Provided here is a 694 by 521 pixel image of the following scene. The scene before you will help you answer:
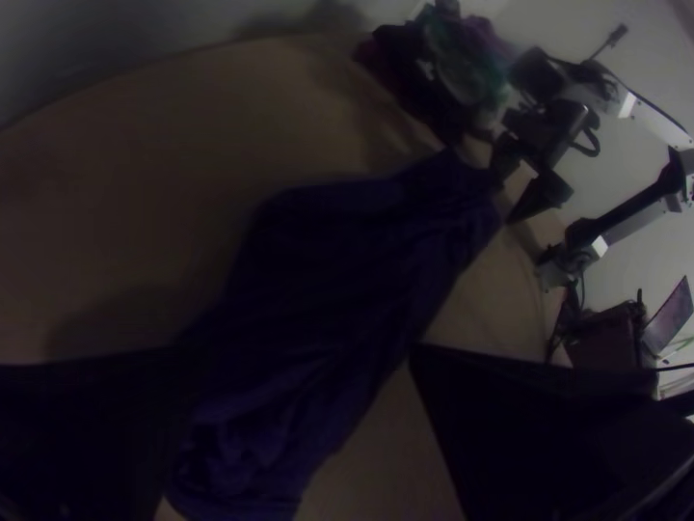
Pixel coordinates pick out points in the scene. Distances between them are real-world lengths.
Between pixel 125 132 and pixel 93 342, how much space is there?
24.5 cm

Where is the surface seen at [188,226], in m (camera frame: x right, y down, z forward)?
(-0.158, -0.035, 0.305)

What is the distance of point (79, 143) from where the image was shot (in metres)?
0.273

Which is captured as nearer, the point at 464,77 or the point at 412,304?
the point at 412,304

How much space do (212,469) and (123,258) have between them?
0.671ft

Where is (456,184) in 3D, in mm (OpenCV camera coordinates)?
(176, -120, 502)

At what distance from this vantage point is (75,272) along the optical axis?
0.757 feet

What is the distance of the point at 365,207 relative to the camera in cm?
38.7

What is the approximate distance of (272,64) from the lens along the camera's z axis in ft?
1.550

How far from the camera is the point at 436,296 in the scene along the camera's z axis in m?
0.397

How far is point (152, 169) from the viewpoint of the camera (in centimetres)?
30.8

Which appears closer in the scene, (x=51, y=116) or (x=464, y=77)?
(x=51, y=116)

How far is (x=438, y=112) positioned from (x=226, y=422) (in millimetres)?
595

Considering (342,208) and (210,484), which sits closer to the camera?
(210,484)

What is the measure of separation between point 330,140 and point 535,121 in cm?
28.6

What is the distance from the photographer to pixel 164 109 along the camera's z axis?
13.57 inches

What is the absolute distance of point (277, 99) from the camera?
43.8 cm

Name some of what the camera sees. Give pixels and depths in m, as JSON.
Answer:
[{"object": "shirt", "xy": [333, 281], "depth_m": 0.330}]
